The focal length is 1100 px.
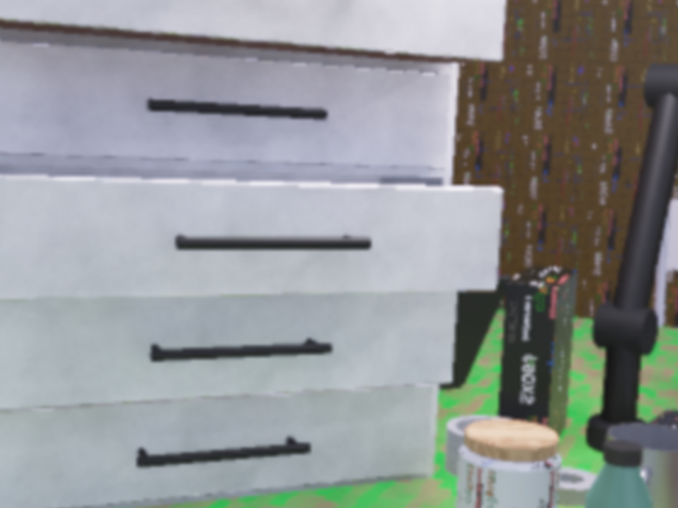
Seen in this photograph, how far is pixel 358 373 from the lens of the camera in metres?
1.076

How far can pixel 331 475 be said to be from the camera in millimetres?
1125

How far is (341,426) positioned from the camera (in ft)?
3.679

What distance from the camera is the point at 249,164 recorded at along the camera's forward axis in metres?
1.059

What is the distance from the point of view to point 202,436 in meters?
1.066

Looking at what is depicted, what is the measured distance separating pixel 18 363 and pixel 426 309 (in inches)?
15.40

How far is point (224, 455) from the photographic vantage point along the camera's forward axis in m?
1.039

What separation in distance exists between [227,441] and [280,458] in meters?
0.060

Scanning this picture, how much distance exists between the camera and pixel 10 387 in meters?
0.950

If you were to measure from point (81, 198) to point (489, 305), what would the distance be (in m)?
0.752

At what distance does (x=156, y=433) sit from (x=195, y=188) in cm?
26.8

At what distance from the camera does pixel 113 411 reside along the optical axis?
3.374 feet

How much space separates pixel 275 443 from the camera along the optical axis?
1.096 meters

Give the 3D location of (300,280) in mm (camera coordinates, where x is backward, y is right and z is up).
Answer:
(-957, -33, -23)

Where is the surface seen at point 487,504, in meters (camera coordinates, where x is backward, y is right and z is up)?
(-0.910, 0.124, -0.208)

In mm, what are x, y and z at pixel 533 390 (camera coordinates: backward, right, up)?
(-1246, 223, -156)
